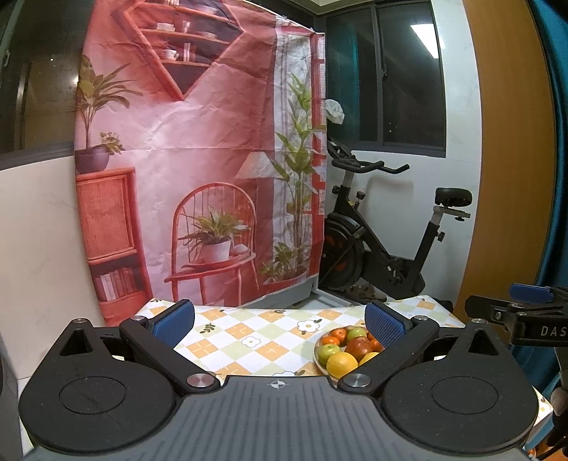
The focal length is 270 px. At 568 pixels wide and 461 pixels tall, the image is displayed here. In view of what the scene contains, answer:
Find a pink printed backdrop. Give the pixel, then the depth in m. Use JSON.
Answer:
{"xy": [199, 159], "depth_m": 0.940}

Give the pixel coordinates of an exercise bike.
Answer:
(381, 250)

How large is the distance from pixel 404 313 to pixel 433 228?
0.696 meters

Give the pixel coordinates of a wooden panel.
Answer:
[507,159]

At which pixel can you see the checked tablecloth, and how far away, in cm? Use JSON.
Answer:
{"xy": [248, 336], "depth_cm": 59.8}

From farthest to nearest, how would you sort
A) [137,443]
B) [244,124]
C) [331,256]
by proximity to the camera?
1. [331,256]
2. [244,124]
3. [137,443]

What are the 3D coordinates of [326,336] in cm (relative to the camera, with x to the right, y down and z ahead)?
(10.7, 21.4, 55.4)

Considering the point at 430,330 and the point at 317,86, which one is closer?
the point at 430,330

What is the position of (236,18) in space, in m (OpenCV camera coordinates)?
(-0.179, -0.964, 0.844)

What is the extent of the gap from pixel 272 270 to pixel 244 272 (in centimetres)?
18.3

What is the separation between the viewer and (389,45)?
1.368 m

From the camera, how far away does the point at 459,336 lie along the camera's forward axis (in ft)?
0.234

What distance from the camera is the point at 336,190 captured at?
1554 mm

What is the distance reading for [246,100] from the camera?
101.4 cm

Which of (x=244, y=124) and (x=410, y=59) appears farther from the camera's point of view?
(x=410, y=59)

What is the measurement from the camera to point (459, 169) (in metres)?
1.208

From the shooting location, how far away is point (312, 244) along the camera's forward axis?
1.518 meters

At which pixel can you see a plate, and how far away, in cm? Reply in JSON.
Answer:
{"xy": [317, 363], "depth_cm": 47.1}

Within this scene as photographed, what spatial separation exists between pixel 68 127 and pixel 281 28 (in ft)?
3.576

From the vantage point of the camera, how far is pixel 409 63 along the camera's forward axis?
1312 millimetres

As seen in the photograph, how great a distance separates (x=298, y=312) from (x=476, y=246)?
2.315ft

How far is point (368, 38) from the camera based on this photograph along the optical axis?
58.08 inches
